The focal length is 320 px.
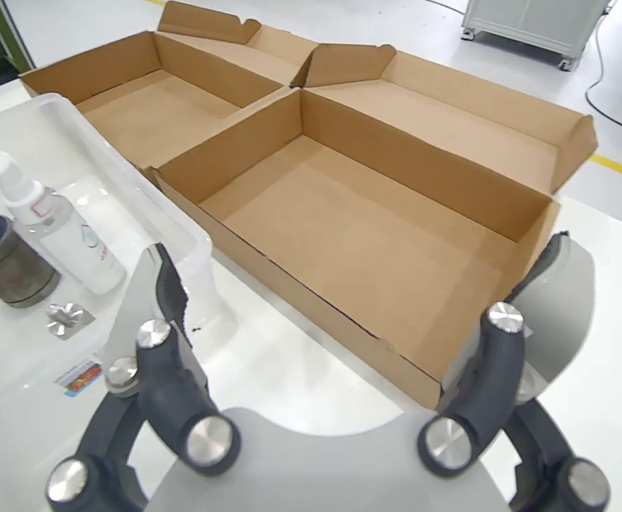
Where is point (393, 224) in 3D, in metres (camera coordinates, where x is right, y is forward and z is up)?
(0.090, 0.341, 0.035)

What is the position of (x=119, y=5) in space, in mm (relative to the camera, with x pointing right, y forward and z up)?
(-1672, 2597, 2150)

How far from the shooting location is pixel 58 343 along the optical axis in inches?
11.21

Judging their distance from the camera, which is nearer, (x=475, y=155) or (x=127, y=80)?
(x=475, y=155)

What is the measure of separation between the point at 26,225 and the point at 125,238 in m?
0.117

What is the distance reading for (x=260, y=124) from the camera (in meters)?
0.370

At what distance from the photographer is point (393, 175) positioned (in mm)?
377

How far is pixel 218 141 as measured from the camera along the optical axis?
0.342 metres

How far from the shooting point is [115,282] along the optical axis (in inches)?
12.22

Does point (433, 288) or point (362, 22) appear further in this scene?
point (362, 22)

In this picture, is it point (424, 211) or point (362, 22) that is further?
point (362, 22)

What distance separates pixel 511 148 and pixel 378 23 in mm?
2725

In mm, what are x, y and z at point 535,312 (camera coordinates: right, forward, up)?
(60, 80, -16)

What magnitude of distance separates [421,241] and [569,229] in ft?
0.606

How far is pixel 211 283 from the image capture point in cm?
25.2

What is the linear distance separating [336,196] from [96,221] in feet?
0.862

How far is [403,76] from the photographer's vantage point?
1.603ft

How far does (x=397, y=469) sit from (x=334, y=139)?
0.398m

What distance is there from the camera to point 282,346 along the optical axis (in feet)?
0.904

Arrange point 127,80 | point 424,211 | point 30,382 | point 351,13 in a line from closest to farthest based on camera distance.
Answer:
point 30,382 < point 424,211 < point 127,80 < point 351,13

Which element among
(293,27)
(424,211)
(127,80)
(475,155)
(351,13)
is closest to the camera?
(475,155)

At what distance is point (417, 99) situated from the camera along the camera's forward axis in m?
0.447

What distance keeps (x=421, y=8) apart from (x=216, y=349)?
3564 millimetres
